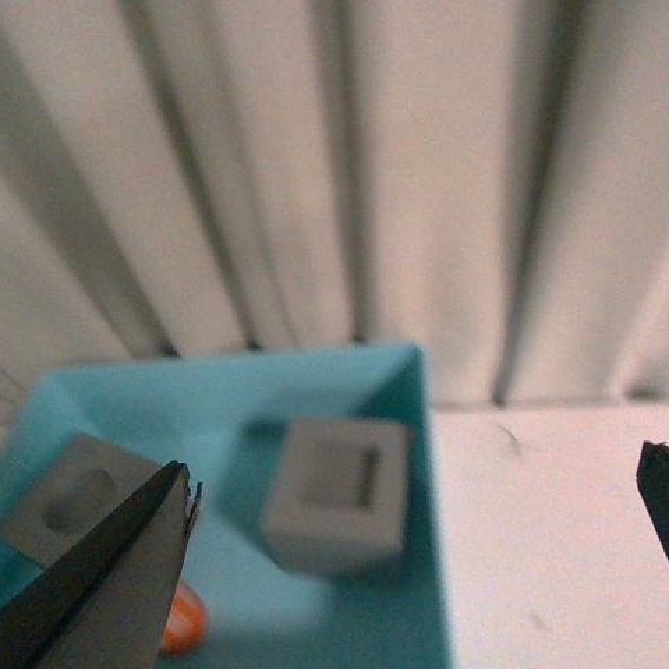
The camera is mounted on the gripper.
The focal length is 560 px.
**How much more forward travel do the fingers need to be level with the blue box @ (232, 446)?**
Looking down the gripper's axis, the fingertips are behind the blue box @ (232, 446) by 0.30 m.

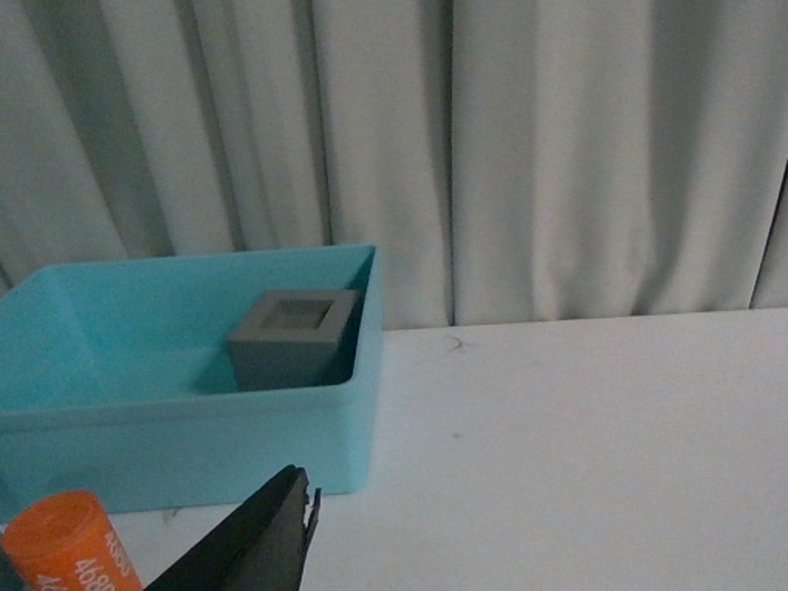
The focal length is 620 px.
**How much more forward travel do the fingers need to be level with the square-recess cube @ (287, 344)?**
Looking down the gripper's axis, the fingertips are behind the square-recess cube @ (287, 344) by 0.33 m.

